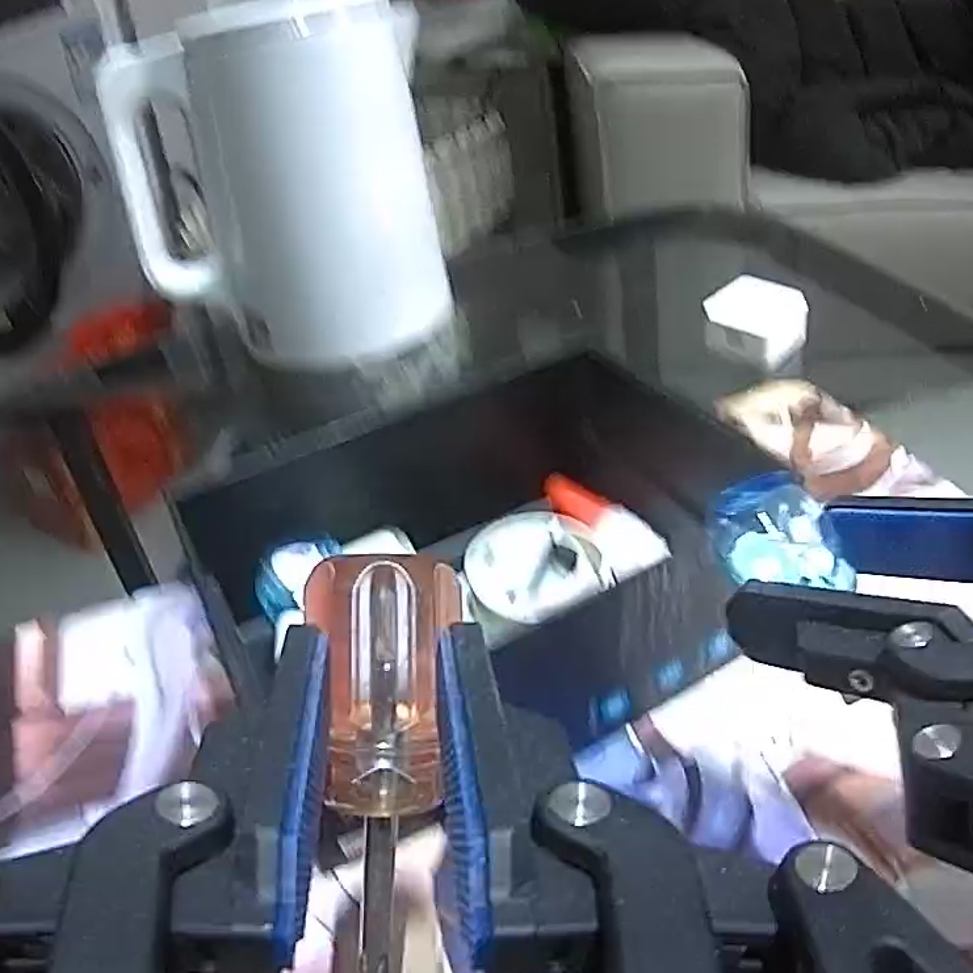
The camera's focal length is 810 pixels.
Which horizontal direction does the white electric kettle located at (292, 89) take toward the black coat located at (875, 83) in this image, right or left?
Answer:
right
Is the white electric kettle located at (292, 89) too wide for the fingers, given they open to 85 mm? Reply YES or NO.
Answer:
YES
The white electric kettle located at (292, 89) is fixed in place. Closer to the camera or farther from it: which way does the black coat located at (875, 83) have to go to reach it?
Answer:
closer
